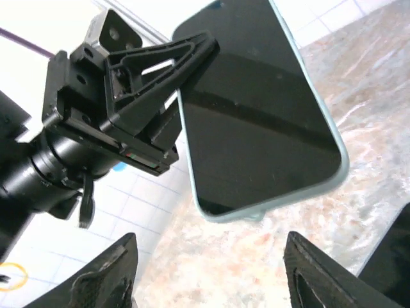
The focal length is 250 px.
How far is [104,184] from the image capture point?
0.713m

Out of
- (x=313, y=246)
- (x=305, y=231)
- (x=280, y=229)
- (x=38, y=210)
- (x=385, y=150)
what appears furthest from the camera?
(x=280, y=229)

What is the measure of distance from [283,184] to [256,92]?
0.170ft

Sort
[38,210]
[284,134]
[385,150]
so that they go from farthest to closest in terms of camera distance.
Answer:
[385,150]
[38,210]
[284,134]

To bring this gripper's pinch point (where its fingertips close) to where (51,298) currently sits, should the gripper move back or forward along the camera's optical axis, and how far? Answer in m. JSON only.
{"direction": "back", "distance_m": 0.040}

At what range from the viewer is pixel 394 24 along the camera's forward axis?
37.6 cm

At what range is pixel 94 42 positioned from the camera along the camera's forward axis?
196 mm

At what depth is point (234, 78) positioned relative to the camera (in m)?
0.142

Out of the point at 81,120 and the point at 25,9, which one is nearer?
the point at 81,120

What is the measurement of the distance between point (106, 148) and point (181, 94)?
6.2 cm

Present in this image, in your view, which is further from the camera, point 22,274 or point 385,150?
point 22,274

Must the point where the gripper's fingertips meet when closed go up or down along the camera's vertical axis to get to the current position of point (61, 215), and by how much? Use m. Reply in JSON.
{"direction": "down", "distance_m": 0.020}

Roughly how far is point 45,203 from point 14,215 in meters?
0.028

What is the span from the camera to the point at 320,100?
114 millimetres

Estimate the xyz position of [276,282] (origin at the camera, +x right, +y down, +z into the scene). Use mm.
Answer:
(91, 169, 329)

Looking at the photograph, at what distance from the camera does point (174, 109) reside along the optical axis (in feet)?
0.563

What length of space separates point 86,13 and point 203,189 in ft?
2.587

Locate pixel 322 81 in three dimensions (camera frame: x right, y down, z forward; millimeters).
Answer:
(209, -131, 452)

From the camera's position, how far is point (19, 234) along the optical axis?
205 millimetres

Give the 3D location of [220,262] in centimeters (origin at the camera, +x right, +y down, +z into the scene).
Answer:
(2.2, 19.1, 44.5)

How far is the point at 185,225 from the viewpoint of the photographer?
2.042 ft

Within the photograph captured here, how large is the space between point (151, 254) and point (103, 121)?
0.702 metres

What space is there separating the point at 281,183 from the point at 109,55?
14.8 centimetres

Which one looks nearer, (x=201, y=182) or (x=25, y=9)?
(x=201, y=182)

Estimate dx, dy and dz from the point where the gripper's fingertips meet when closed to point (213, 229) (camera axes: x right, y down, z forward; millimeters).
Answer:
(9, 118, 417)

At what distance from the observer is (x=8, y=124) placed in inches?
7.11

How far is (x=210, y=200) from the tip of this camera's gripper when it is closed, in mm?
30
